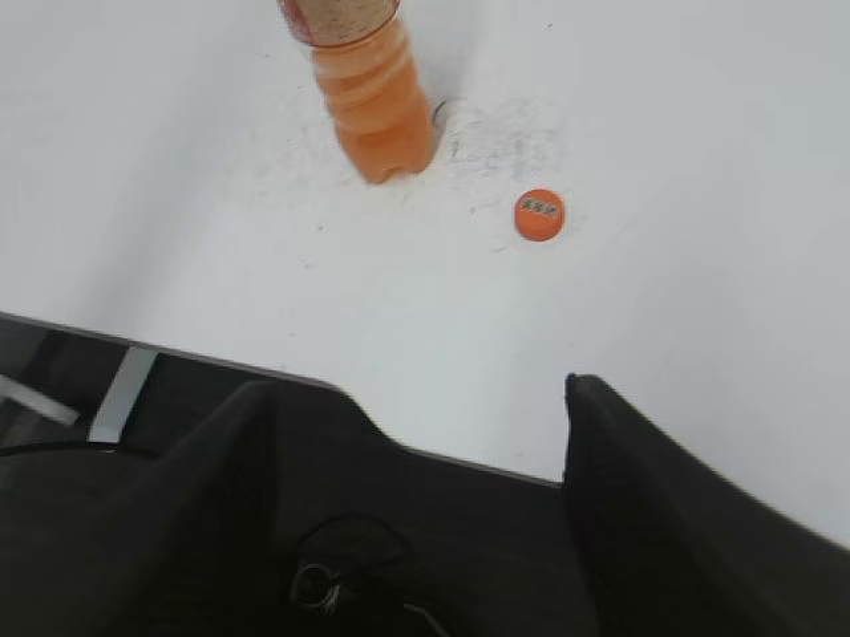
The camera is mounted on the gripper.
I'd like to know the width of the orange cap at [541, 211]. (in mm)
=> 28 mm.
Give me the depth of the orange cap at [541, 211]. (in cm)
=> 36.8 cm.
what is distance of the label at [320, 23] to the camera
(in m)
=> 0.295 m.
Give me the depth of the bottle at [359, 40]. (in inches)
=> 12.2 in.
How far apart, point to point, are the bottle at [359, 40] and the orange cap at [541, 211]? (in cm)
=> 13.4 cm.
